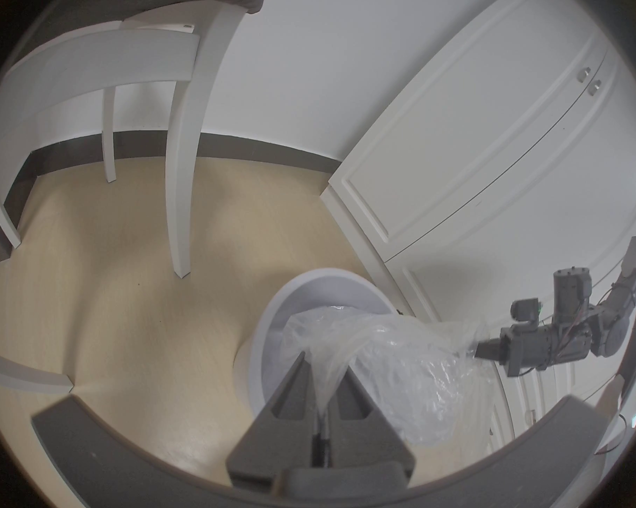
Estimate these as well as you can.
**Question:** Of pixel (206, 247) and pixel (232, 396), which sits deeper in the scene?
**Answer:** pixel (206, 247)

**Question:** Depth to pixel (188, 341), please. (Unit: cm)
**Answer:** 26.7 centimeters

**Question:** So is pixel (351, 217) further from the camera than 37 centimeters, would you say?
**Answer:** yes

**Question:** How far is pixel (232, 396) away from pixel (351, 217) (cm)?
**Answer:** 65.9 centimeters

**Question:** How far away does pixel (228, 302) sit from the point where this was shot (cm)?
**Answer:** 35.2 centimeters

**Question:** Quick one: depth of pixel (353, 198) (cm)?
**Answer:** 64.9 centimeters

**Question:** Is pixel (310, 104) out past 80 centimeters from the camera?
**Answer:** no

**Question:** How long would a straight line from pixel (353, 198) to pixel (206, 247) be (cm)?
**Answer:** 51.3 centimeters

